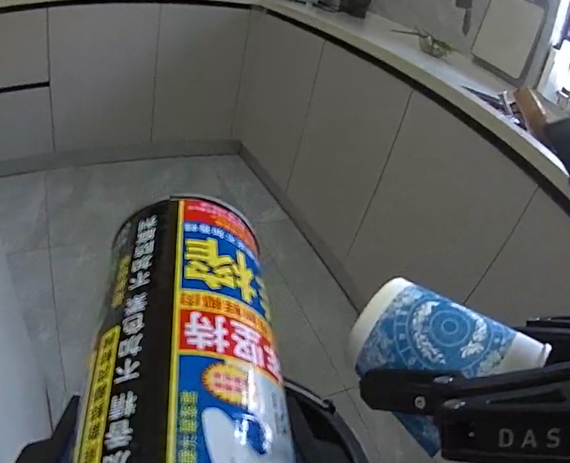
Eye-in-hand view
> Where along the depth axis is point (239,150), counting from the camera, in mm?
Maybe 2074 millimetres.
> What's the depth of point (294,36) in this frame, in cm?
I'd estimate 146.7 centimetres.
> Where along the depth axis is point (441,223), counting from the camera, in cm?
106.0 centimetres.
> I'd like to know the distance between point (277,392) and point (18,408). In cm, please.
Straight line: 60.3 centimetres.
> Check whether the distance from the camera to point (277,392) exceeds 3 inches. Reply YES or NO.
YES
